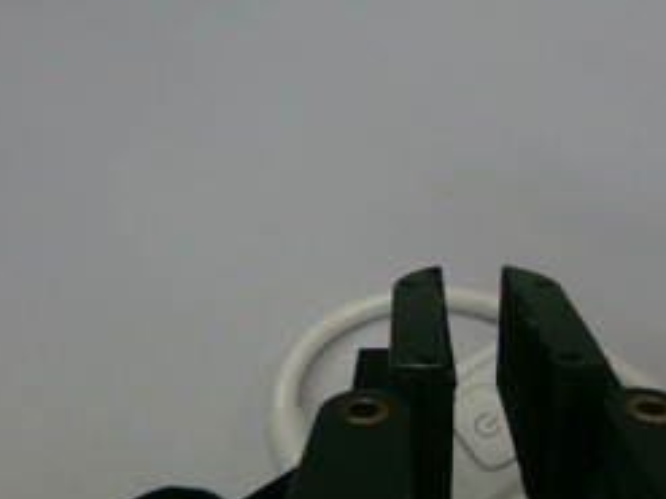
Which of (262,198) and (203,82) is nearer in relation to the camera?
(262,198)

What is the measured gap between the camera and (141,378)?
18.2 cm

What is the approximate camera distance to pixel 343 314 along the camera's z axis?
17.6 cm

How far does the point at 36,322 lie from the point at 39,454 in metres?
0.05

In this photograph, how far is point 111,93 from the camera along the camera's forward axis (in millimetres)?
285

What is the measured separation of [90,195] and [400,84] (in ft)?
0.43

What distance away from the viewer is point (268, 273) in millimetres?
199

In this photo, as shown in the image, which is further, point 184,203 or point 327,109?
point 327,109

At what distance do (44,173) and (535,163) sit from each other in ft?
0.63

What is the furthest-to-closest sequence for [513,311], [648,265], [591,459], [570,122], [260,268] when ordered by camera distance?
[570,122]
[260,268]
[648,265]
[513,311]
[591,459]

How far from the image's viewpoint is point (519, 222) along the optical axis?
19.4cm

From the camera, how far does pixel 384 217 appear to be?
0.21m

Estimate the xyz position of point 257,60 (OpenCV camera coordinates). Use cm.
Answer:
(-3.4, -8.7, 28.4)

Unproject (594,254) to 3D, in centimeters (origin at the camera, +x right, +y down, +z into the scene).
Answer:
(8.5, 0.2, 18.0)

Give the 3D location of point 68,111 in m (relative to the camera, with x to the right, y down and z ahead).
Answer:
(-0.115, -0.060, 0.281)

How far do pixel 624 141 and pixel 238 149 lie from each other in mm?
151

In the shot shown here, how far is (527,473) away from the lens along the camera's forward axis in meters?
0.08

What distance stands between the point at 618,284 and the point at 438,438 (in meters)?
0.12

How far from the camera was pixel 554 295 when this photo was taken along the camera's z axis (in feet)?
0.29

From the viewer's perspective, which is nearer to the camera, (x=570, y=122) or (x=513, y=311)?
(x=513, y=311)

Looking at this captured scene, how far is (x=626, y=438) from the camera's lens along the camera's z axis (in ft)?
0.19

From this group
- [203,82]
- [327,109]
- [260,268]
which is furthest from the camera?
[203,82]

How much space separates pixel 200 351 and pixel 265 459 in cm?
4.2
